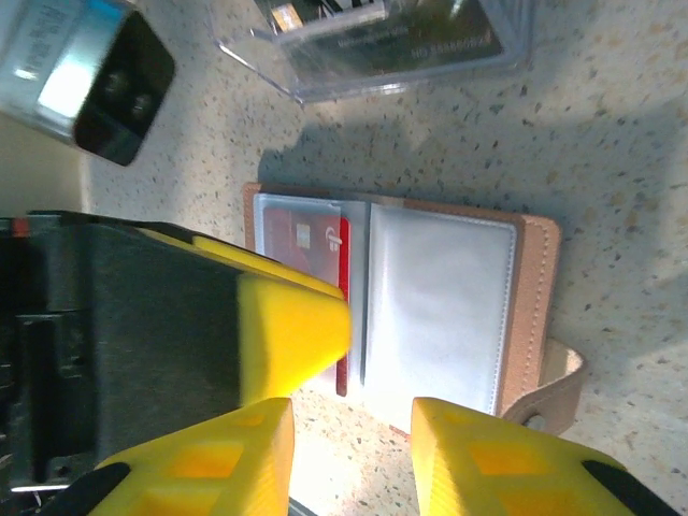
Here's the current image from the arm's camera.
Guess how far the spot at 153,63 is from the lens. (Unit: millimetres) 135 mm
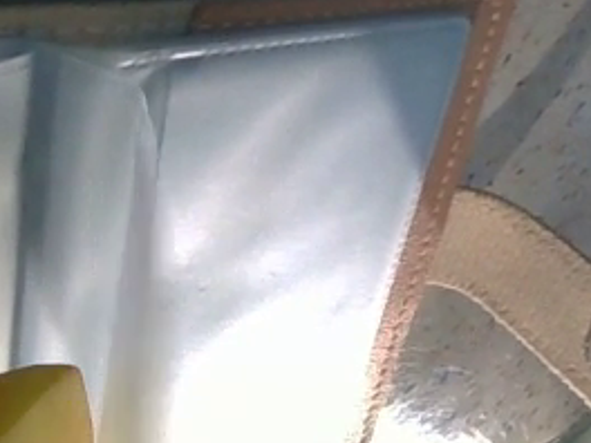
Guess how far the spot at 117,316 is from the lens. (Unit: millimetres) 103 mm
